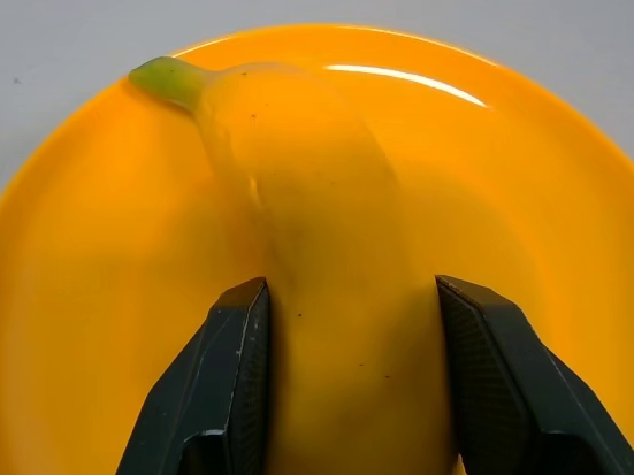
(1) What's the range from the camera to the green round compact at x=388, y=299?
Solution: I don't see any green round compact in this image.
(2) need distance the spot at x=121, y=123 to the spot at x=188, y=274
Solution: approx 2.1 inches
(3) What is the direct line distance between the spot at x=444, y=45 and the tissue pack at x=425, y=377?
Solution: I can't find the tissue pack in this picture.
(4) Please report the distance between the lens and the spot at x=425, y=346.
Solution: Roughly 3.4 inches.
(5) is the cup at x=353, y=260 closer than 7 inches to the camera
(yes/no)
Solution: This photo doesn't show any cup.
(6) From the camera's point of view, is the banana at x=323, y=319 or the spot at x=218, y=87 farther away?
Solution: The spot at x=218, y=87 sits farther back.
